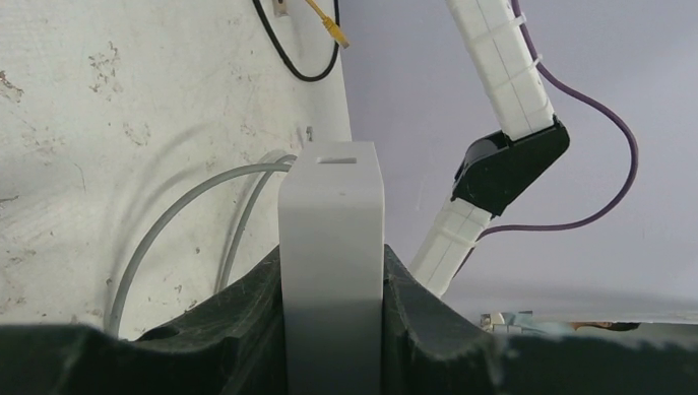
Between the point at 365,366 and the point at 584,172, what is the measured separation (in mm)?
807

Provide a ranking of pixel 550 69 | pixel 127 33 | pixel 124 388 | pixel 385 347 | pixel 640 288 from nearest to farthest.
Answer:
pixel 124 388 → pixel 385 347 → pixel 127 33 → pixel 550 69 → pixel 640 288

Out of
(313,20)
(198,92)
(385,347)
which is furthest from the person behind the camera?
(313,20)

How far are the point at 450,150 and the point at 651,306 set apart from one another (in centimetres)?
53.4

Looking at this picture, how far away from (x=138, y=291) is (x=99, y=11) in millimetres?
188

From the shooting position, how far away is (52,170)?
24.9 centimetres

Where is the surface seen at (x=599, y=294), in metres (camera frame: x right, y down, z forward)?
(0.519, 0.202, 0.897)

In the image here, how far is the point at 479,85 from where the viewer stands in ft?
2.518

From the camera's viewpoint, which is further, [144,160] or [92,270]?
[144,160]

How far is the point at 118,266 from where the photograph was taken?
0.293m

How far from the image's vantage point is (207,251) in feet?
1.272

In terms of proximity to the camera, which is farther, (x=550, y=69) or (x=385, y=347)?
(x=550, y=69)

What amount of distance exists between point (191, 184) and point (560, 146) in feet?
1.197

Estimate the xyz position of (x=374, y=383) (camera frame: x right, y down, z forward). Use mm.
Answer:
(6, 44, 103)

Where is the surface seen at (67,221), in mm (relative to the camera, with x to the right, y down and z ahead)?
(-165, 14, 257)

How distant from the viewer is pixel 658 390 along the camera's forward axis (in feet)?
0.100

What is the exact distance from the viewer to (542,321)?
0.953 meters

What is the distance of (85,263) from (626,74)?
0.792 metres

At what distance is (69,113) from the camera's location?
26.0cm

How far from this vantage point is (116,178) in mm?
293

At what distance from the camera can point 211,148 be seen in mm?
397

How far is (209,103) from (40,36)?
15.9cm

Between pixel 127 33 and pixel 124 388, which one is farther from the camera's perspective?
pixel 127 33
